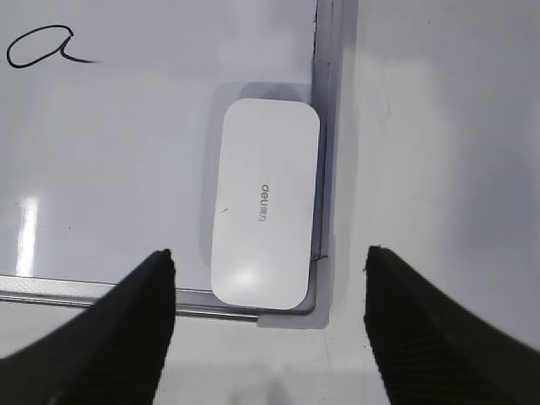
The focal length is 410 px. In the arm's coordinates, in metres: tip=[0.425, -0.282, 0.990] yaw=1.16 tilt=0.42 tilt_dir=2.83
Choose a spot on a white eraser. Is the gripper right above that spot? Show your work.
White eraser: at (263, 203)
Where the gripper would land: (273, 226)
Gap right in the picture ≈ -0.006 m
Gap up in the picture ≈ 0.015 m
Picture right, in the arm's axes = (cos(yaw), sin(yaw)) = (cos(1.16), sin(1.16)) = (0.399, 0.917)
Picture up, in the arm's axes = (-sin(yaw), cos(yaw)) = (-0.917, 0.399)
Move = gap right × picture right + gap up × picture up = -0.006 × (0.399, 0.917) + 0.015 × (-0.917, 0.399) = (-0.016, 0.000) m
New position = tip + move = (0.425, -0.282) + (-0.016, 0.000) = (0.409, -0.282) m
Length of the move = √((-0.016)² + 0.000²) = 0.016 m
Lined up (within 0.02 m)? 0.016 < 0.02, so yes
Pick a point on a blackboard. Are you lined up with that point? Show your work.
Blackboard: at (127, 169)
Where the gripper would land: (273, 226)
Gap right in the picture ≈ -0.106 m
Gap up in the picture ≈ 0.038 m
Picture right, in the arm's axes = (cos(yaw), sin(yaw)) = (cos(1.16), sin(1.16)) = (0.399, 0.917)
Picture up, in the arm's axes = (-sin(yaw), cos(yaw)) = (-0.917, 0.399)
Move = gap right × picture right + gap up × picture up = -0.106 × (0.399, 0.917) + 0.038 × (-0.917, 0.399) = (-0.077, -0.082) m
New position = tip + move = (0.425, -0.282) + (-0.077, -0.082) = (0.348, -0.364) m
Length of the move = √((-0.077)² + (-0.082)²) = 0.112 m
Lined up (within 0.02 m)? 0.112 ≥ 0.02, so no
